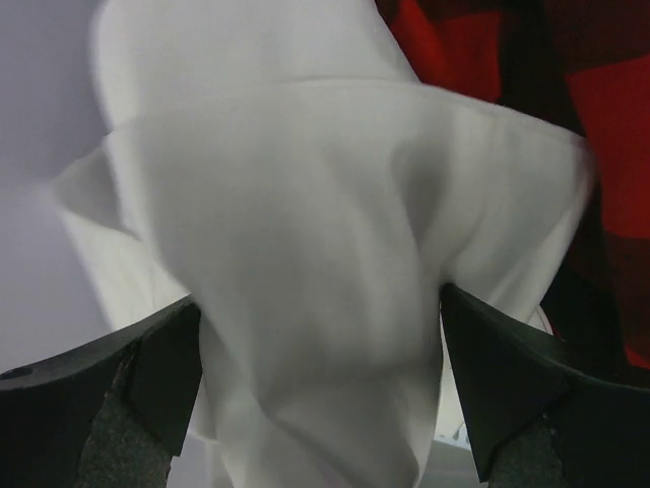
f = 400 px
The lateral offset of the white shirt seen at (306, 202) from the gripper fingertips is 0.6 centimetres to the left.
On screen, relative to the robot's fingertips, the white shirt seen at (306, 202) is higher.
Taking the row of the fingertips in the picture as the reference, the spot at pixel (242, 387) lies below it.
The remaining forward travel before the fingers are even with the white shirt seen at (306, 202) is 0.8 centimetres.
